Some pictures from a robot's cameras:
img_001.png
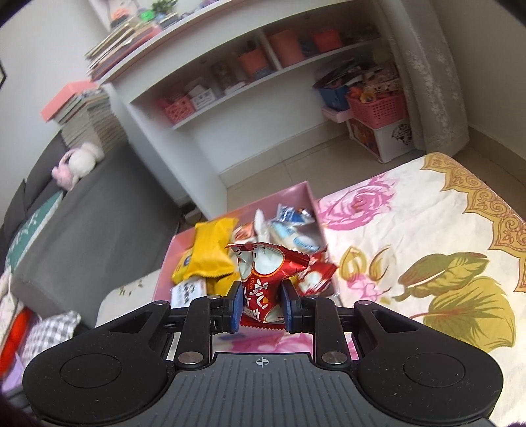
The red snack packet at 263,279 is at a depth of 13.0 cm.
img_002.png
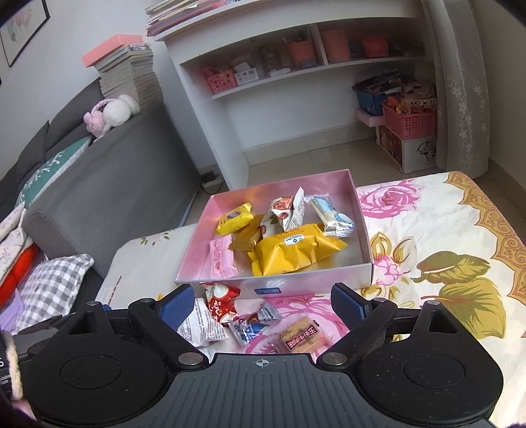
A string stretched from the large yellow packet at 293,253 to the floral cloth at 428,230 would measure 19.5 cm.
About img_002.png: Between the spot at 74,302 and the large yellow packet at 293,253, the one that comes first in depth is the large yellow packet at 293,253.
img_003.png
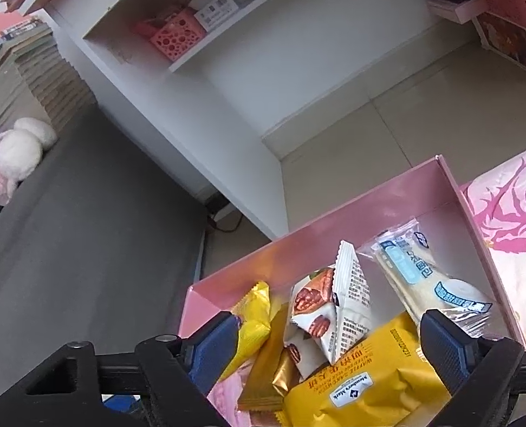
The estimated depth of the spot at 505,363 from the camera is 7.2 cm.
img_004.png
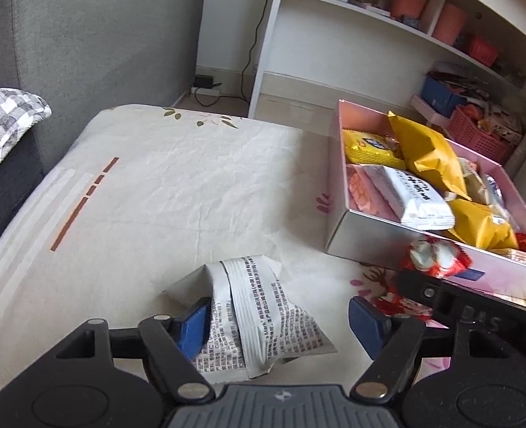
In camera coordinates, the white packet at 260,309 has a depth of 13.7 cm.
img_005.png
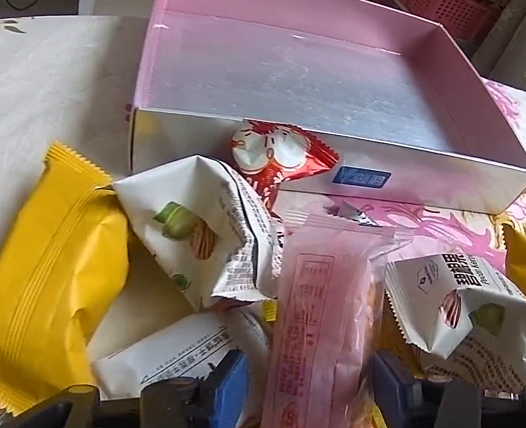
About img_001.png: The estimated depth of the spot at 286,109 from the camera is 104.5 cm.
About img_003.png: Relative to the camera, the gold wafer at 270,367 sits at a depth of 26.0 cm.
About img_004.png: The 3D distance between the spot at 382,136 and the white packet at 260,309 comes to 27.3 cm.
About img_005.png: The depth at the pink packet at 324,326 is 14.6 cm.
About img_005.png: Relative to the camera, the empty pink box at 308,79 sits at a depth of 32.6 cm.
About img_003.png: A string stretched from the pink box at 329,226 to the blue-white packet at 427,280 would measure 10.2 cm.
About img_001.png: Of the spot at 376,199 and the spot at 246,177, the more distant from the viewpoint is the spot at 246,177.
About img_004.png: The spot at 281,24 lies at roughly 92.3 cm from the camera.
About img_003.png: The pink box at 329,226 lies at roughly 30.2 cm from the camera.
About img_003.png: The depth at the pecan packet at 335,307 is 22.9 cm.
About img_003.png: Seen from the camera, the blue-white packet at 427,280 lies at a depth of 21.3 cm.
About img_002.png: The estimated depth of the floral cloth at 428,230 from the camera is 28.5 cm.
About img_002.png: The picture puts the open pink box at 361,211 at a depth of 29.2 cm.
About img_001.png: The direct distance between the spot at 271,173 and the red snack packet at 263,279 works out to 106.8 cm.
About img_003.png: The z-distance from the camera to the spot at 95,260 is 73.4 cm.
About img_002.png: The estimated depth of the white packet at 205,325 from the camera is 25.7 cm.
